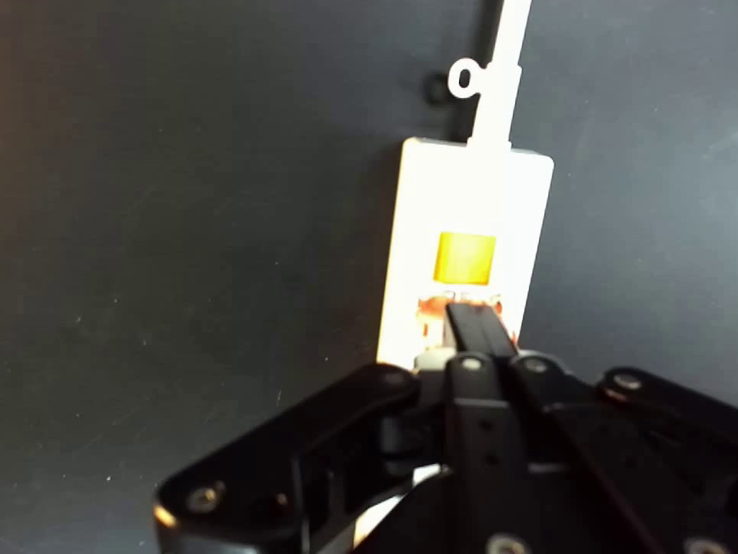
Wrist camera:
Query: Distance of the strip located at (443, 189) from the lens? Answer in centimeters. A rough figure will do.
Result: Depth: 20 centimeters.
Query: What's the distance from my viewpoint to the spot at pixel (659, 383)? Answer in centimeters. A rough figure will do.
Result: 12 centimeters from the camera.
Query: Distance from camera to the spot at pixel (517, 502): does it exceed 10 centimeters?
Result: nope
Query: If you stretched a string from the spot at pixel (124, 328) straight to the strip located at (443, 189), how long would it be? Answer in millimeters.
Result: 151 millimeters or so.
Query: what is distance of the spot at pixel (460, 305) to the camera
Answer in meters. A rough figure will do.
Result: 0.16 meters or so.
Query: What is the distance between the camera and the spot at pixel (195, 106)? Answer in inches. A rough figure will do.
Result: 9 inches, roughly.
